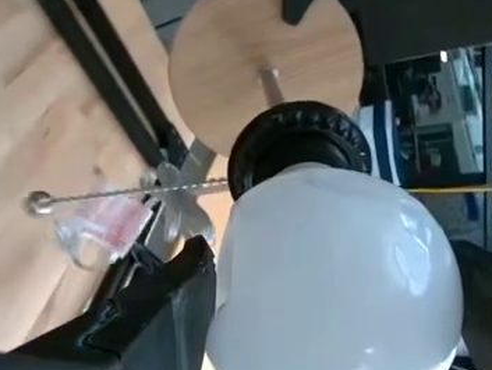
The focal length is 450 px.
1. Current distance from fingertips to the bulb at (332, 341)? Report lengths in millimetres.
22
